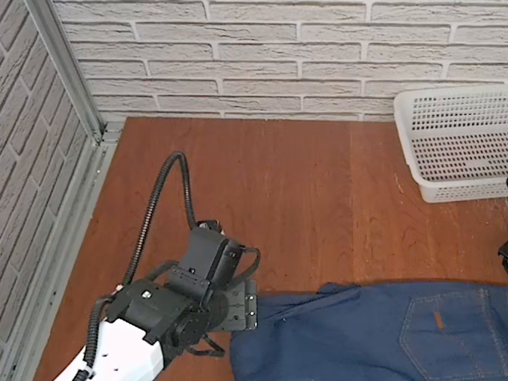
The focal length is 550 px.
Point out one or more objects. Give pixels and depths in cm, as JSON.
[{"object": "dark blue denim trousers", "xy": [346, 357], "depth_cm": 87.7}]
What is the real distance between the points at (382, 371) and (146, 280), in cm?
42.6
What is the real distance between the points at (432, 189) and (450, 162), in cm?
15.3
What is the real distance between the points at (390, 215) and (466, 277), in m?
0.192
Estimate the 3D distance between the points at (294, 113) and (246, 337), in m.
0.575
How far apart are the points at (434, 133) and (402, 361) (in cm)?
55.4
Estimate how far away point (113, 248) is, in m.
1.035
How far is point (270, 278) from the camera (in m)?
1.019
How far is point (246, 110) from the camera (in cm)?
125.0
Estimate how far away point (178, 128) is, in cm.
124.9
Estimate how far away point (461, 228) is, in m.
1.082
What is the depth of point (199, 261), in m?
0.609
